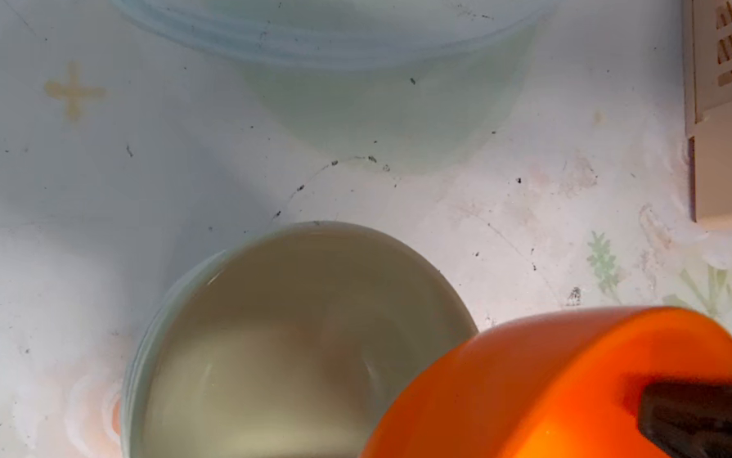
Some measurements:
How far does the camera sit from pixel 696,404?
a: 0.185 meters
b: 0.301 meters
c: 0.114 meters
c
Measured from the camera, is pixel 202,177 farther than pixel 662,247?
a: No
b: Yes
a
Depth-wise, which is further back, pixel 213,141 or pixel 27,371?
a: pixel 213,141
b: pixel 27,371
a
